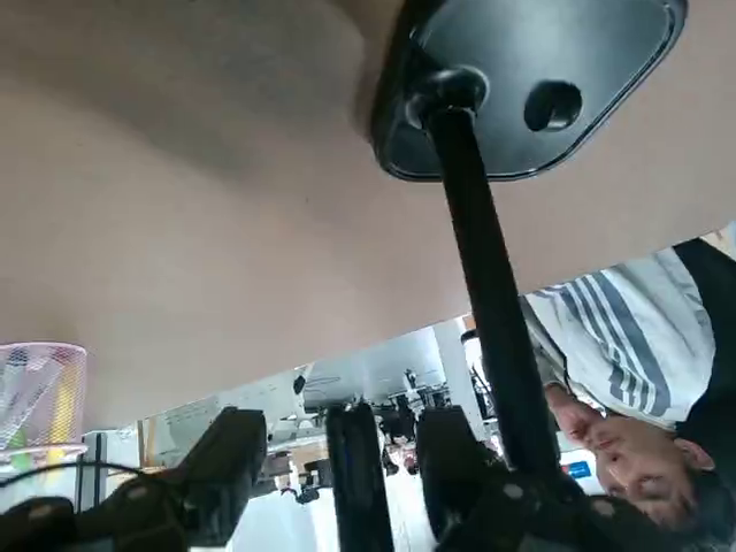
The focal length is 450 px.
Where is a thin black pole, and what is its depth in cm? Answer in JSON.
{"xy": [530, 445], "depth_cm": 14.9}
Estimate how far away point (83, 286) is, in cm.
32.8
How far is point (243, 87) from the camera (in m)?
0.194
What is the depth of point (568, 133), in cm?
23.8
